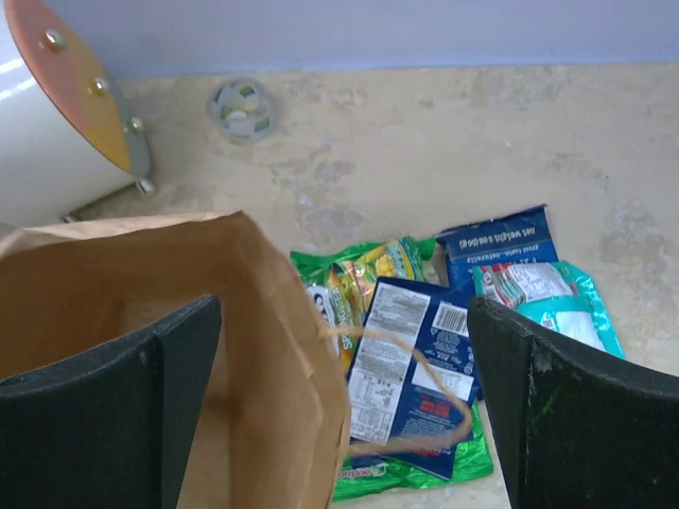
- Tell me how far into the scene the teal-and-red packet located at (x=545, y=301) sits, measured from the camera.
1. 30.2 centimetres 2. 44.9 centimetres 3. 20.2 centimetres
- 2.
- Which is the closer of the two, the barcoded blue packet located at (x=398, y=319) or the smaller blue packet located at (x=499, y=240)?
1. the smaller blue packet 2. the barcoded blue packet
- 2.
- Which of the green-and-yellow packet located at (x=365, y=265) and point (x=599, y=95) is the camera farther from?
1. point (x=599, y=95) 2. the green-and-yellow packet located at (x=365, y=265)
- 1.
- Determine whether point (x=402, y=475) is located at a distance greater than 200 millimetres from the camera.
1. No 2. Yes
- 2.
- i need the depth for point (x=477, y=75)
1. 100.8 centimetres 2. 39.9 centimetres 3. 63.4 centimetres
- 3.
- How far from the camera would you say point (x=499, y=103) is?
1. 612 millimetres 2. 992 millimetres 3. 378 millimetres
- 1.
